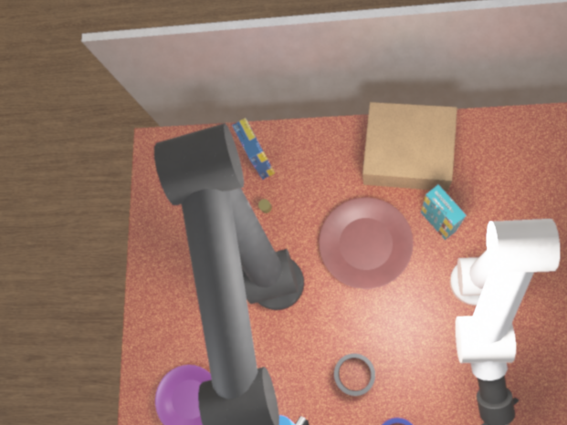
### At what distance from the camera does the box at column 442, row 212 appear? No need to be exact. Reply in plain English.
From the look of it, the box at column 442, row 212 is 1.3 m from the camera.

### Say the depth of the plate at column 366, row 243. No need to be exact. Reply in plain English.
The camera sees the plate at column 366, row 243 at a depth of 1.5 m.

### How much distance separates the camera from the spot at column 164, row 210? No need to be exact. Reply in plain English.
The range from the camera to the spot at column 164, row 210 is 1.6 m.

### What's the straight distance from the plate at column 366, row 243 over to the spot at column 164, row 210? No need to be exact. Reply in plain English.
The plate at column 366, row 243 and the spot at column 164, row 210 sit about 0.5 m from each other.

